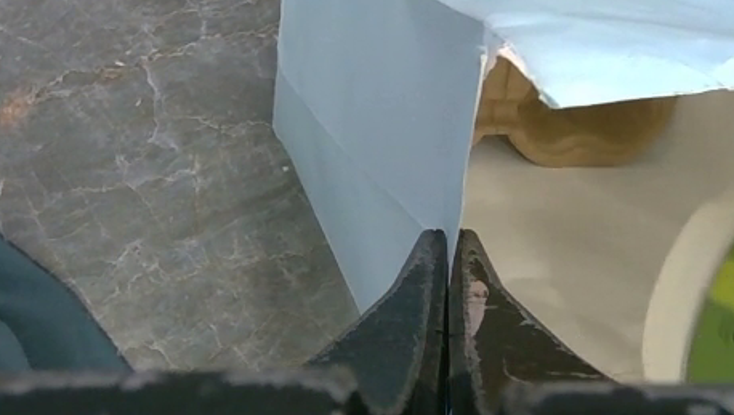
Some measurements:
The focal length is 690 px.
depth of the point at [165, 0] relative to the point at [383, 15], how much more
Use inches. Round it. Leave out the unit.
8

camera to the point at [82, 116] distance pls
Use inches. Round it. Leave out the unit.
14

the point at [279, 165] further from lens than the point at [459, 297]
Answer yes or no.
Yes.

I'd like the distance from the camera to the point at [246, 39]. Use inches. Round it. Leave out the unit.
15

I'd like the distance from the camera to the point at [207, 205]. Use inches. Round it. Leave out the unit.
14

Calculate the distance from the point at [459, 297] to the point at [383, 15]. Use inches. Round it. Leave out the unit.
4

